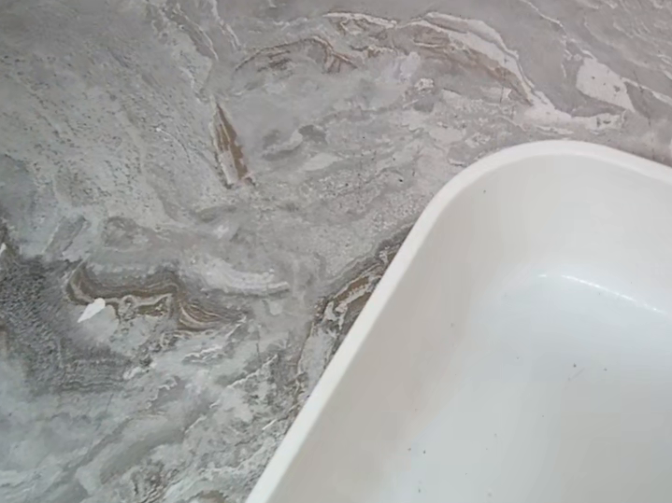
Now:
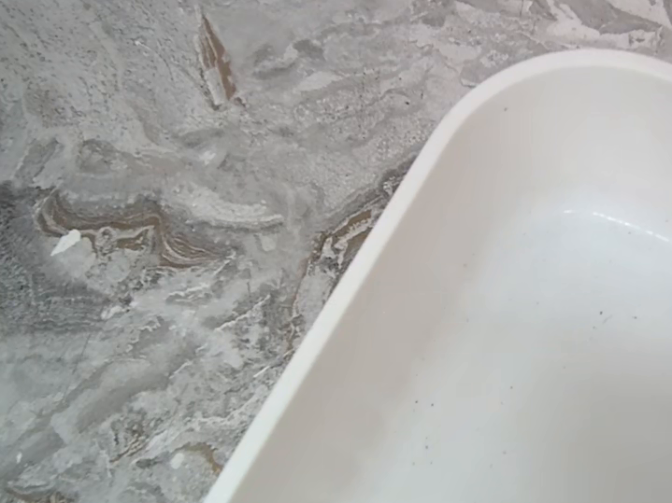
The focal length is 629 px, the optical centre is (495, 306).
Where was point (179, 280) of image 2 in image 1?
[195, 342]
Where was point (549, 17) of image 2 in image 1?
[526, 102]
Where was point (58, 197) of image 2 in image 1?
[85, 269]
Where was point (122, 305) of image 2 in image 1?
[143, 366]
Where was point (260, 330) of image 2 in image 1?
[268, 387]
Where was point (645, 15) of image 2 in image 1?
[610, 100]
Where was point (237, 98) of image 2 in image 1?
[248, 178]
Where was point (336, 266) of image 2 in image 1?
[337, 327]
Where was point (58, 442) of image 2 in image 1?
[82, 493]
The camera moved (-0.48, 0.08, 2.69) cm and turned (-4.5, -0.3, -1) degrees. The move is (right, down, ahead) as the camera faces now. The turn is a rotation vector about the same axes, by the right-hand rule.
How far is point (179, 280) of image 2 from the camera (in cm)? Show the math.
In image 1: (195, 342)
Lens distortion: small
Without the rotation = (195, 342) rotated by (4.5, 0.3, 1) degrees = (199, 287)
Shift in x = 199 - 179 = 20 px
Pixels from centre = 199 - 495 = -296 px
Depth = (focal length × move right - pixels from centre × move ahead) / shift = (629 × (-0.48) - (-296) × 2.69) / 20 = (-301.92 - (-796.24)) / 20 = 494.32 / 20 = 24.7 cm
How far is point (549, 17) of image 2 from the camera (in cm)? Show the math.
In image 1: (526, 102)
Lens distortion: small, but non-square pixels can throw off triangulation
Estimated depth ≈ 27.8 cm
